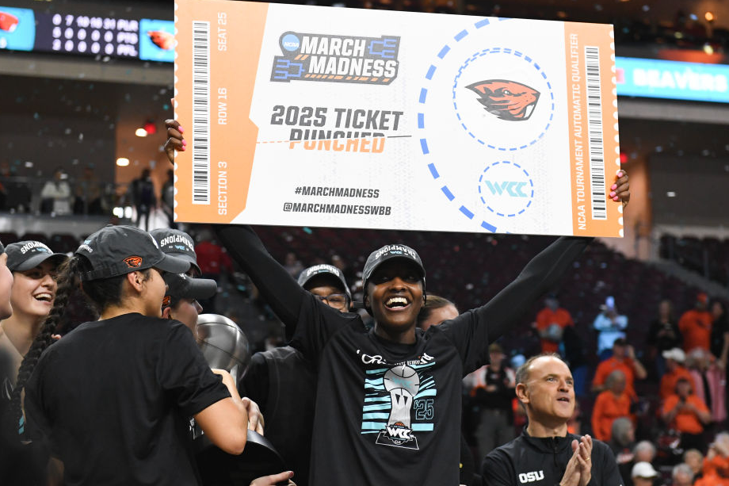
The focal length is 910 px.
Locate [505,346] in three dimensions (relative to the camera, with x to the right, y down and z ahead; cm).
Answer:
(163, 120, 1046)

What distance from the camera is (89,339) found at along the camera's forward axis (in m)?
2.17

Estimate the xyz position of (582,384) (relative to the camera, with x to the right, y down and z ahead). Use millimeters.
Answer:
(2319, 1512, 9695)

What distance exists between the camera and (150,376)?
2.12m

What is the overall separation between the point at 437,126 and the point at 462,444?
3.57 feet

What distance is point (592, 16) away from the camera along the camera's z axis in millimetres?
17852

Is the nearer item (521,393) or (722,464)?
(521,393)

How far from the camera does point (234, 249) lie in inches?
105

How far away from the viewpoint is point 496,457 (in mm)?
3266

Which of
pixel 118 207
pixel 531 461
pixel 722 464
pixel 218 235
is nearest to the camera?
pixel 218 235

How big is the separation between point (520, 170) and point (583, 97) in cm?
34

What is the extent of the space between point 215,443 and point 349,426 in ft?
1.51

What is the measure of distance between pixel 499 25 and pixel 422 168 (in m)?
0.58

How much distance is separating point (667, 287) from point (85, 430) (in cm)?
1313

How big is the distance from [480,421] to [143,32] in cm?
883

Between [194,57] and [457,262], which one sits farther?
[457,262]

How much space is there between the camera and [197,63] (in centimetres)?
276

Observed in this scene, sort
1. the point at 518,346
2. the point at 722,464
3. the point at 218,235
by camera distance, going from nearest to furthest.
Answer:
the point at 218,235, the point at 722,464, the point at 518,346

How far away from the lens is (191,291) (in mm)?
2957

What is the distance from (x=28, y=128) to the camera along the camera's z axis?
16709 millimetres

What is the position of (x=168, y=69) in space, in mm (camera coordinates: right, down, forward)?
(-3036, -2687, 14031)

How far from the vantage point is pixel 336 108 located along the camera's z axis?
285 cm

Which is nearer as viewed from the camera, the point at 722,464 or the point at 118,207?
the point at 722,464
